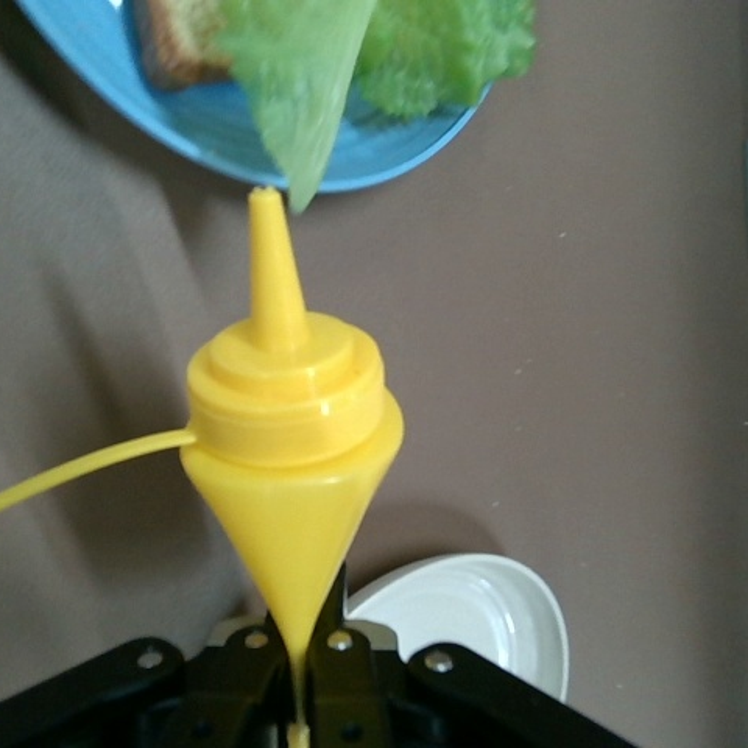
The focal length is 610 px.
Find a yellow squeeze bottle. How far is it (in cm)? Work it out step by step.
Position in the image: (295, 427)
Edges: (191, 422), (376, 488)
Span in the image = √((376 - 191)² + (488 - 422)²) = 196 px
Actual span ≈ 3.7 cm
Depth = focal length × actual span / span in the image = 610 × 3.7 / 196 = 11.5 cm
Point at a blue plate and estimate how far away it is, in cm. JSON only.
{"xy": [204, 123], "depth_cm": 19.3}
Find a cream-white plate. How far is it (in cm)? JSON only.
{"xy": [485, 603], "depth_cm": 30.9}
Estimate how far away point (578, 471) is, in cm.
35.5
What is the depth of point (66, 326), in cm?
19.4
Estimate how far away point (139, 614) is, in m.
0.223
